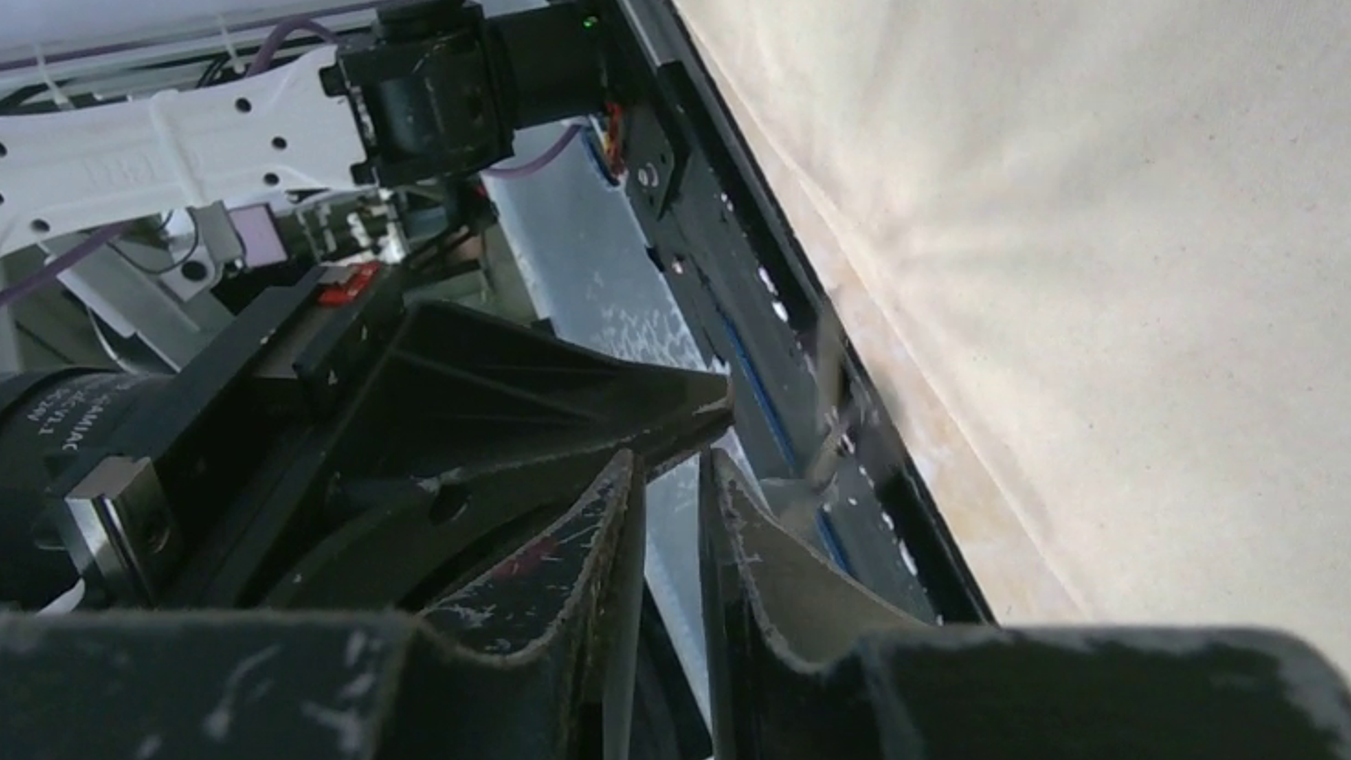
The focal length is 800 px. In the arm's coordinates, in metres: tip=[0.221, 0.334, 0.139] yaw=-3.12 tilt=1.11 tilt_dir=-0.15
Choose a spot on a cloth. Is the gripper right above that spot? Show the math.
Cloth: at (1105, 118)
Where the gripper would land: (671, 461)
Gap right in the image ~ -0.021 m (measured in the arm's xy plane; from this camera angle, the point appears right of the landing spot)
Gap up in the image ~ 0.036 m
Image right, in the arm's axes = (cos(yaw), sin(yaw)) = (cos(-3.12), sin(-3.12)) = (-1.000, -0.022)
Image up, in the arm's axes = (-sin(yaw), cos(yaw)) = (0.022, -1.000)
Move = gap right * image right + gap up * image up = -0.021 * (-1.000, -0.022) + 0.036 * (0.022, -1.000) = (0.022, -0.036) m
New position = tip + move = (0.221, 0.334) + (0.022, -0.036) = (0.243, 0.298) m
Distance to move = sqrt(0.022**2 + (-0.036)**2) = 0.042 m
Lined up (within 0.02 m)? 0.042 >= 0.02, so no
